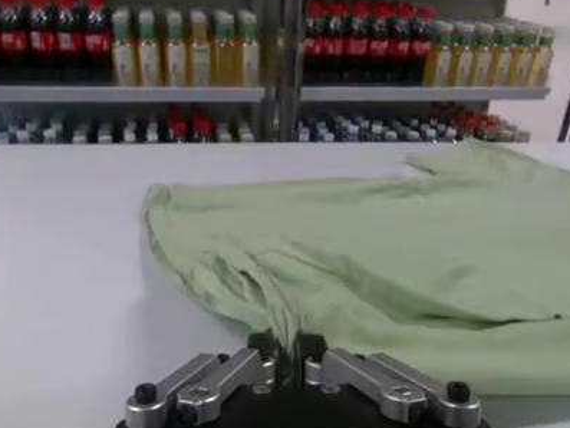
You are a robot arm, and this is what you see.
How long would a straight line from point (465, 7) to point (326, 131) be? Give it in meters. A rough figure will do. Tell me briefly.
From point (465, 7) to point (326, 131) it is 0.77 meters.

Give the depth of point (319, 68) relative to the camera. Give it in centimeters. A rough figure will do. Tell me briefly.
Point (319, 68) is at a depth of 148 centimeters.

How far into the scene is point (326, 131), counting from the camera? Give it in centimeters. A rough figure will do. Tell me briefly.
From where the picture was taken, point (326, 131) is about 160 centimeters away.

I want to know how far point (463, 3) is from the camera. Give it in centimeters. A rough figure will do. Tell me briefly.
Seen from the camera, point (463, 3) lies at a depth of 182 centimeters.

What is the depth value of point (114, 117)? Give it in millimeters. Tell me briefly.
From the viewpoint of this photo, point (114, 117) is 1576 millimeters away.

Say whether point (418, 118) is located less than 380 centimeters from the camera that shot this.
yep

